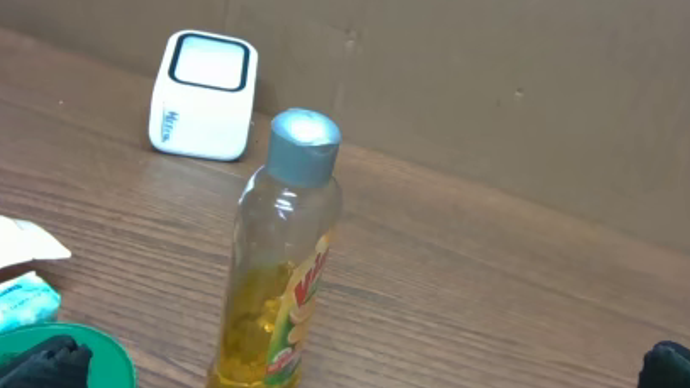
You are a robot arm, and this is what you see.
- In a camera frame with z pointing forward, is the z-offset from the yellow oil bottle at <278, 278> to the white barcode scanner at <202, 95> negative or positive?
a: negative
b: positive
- b
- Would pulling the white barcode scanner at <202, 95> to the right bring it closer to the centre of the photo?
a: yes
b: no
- a
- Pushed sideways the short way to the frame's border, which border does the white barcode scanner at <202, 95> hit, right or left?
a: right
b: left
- b
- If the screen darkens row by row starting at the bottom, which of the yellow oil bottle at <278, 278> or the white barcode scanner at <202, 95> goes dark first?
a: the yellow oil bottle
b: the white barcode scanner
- a
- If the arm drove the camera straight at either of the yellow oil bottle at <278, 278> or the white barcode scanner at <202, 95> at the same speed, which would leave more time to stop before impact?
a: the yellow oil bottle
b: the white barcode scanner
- b
